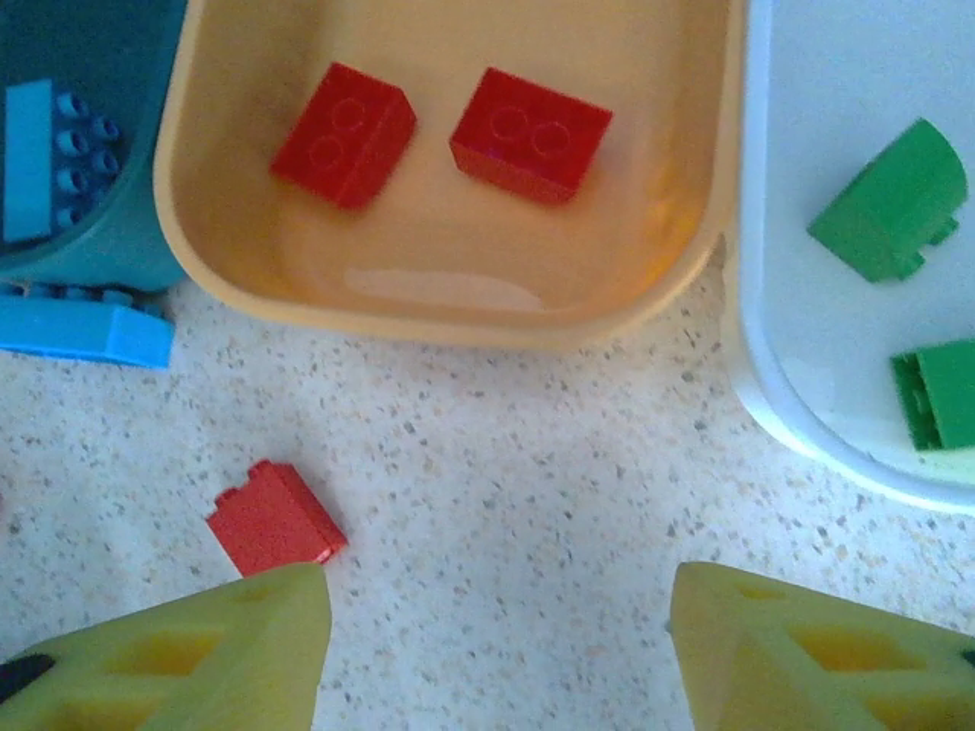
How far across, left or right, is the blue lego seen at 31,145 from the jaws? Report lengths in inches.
It comes to 6.9 inches left.
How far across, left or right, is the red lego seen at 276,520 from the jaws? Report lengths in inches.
It comes to 3.0 inches left.
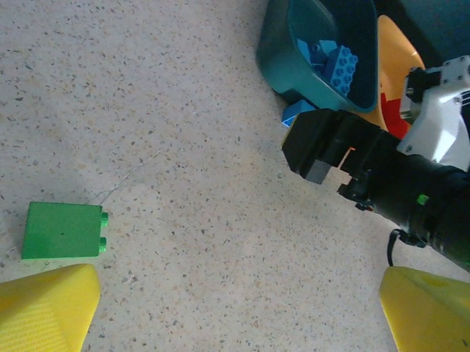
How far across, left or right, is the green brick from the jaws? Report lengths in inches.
It comes to 4.0 inches left.
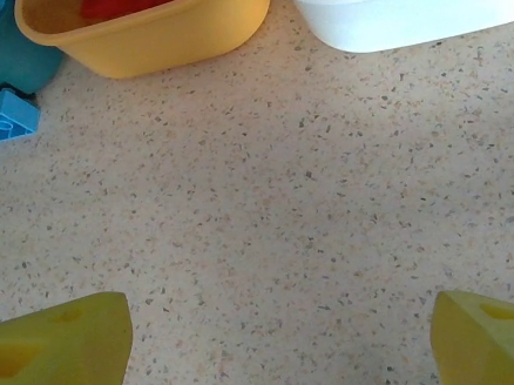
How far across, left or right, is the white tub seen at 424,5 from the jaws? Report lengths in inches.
It comes to 2.6 inches right.
